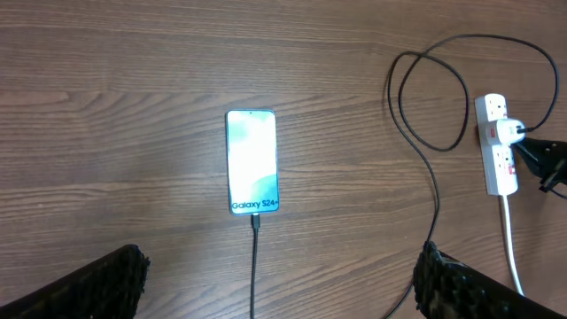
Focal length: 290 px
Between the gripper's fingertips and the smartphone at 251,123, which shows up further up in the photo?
the smartphone at 251,123
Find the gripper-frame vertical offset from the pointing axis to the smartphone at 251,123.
73 mm down
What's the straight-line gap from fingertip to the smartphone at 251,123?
roughly 366 mm
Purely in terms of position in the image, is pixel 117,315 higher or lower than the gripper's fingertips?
lower
